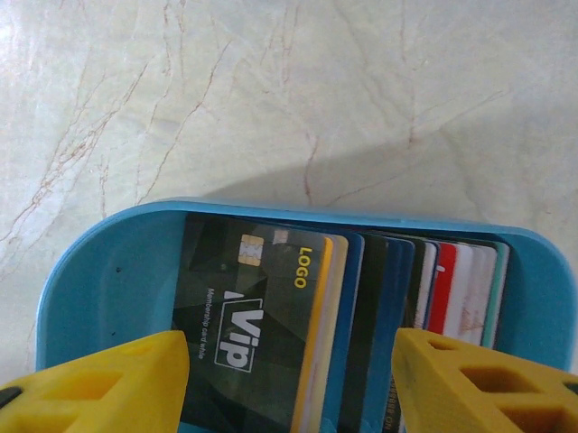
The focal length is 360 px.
the blue oval tray @ (100, 271) camera distance	5.1 inches.
lens-to-point at (150, 125) distance	5.5 inches.
the credit cards @ (272, 316) camera depth	5.3 inches.
straight-line distance the blue oval tray @ (100, 271) to the credit cards @ (272, 316)	2.6 inches.
